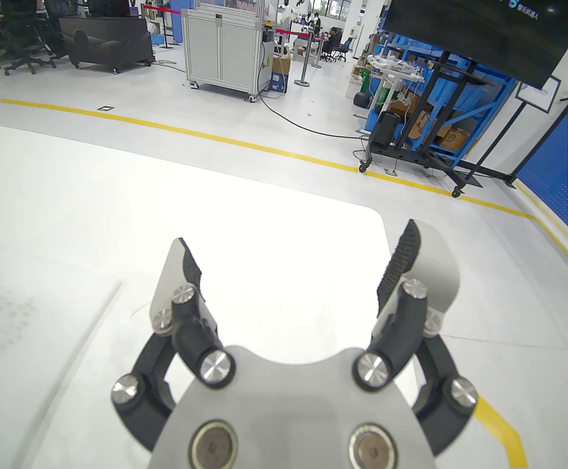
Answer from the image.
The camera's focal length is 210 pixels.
camera depth of point 135,324 (meters): 0.23
far object point 399,101 vs point 445,34: point 399,101
closest to lens, point 444,170 or point 145,385: point 145,385
camera-to-point 375,60 distance (meters): 2.32
point 500,143 range from camera (meters): 2.39
